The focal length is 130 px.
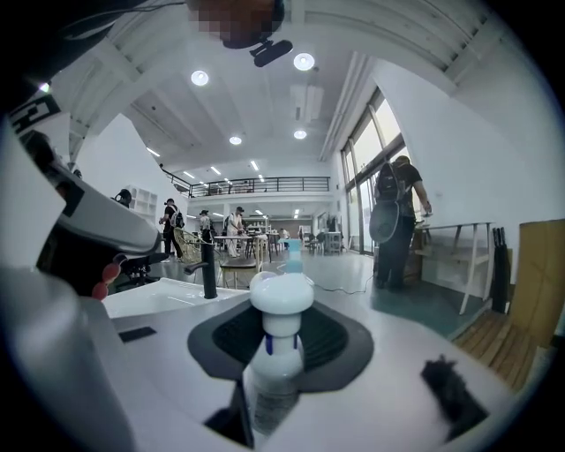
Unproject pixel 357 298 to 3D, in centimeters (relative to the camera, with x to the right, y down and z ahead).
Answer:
(75.4, 73.2, 116.9)

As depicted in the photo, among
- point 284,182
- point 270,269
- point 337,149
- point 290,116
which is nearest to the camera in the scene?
point 270,269

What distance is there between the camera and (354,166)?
4.14 m

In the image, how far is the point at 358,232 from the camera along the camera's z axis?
13.519 feet

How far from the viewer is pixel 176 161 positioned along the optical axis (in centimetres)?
621.6

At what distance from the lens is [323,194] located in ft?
19.26

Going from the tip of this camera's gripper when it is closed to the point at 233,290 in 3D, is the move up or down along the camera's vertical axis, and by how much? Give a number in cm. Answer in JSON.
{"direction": "down", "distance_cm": 16.4}

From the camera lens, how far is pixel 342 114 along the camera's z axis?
340.8 cm

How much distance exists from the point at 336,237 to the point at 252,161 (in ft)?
18.14

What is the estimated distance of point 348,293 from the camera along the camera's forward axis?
1.34 metres

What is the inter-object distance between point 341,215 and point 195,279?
193.50 inches

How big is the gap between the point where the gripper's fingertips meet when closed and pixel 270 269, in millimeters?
2578

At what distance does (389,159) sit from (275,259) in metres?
3.93

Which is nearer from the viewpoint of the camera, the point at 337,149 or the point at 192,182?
the point at 337,149

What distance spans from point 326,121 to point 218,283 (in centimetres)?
624.6

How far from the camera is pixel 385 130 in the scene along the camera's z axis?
7.702 feet

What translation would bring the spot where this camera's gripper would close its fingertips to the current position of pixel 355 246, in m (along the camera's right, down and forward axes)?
(2.529, 0.625, 4.281)

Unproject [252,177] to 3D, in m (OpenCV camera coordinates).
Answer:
(-1.741, -2.668, 6.725)

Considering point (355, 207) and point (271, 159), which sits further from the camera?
point (271, 159)

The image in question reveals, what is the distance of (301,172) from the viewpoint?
629.1 cm

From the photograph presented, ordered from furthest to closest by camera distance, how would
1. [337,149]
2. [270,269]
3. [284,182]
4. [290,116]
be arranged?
[284,182]
[337,149]
[290,116]
[270,269]

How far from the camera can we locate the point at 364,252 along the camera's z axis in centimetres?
378.7

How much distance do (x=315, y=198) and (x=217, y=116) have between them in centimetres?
558.1

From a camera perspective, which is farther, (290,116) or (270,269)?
(290,116)

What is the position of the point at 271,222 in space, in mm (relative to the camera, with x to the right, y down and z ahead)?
(-684, -251, 6833)

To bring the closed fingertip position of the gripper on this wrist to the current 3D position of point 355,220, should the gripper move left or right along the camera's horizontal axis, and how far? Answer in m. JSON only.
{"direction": "right", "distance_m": 2.522}

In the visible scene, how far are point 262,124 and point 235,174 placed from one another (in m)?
3.04
